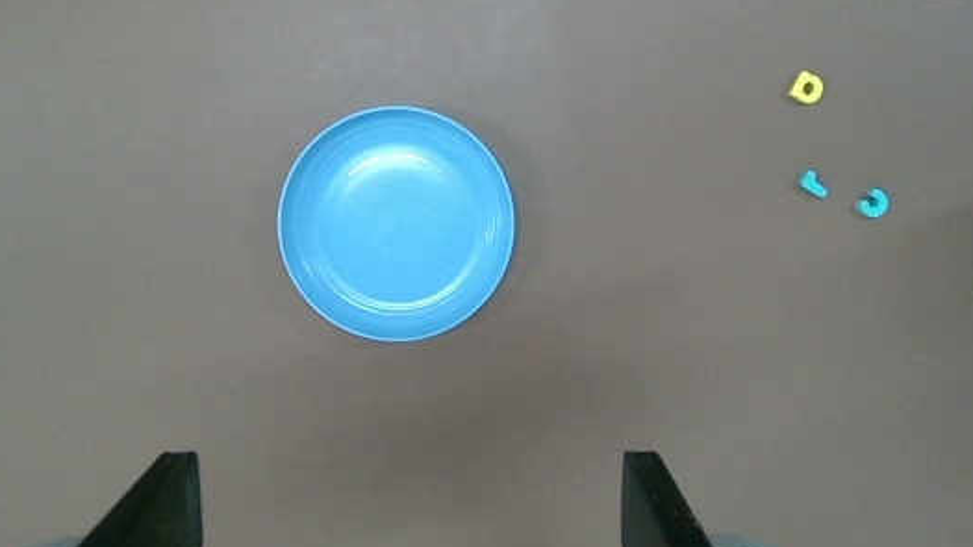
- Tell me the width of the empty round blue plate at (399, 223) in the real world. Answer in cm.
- About 19.8cm
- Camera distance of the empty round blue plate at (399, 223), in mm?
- About 618mm
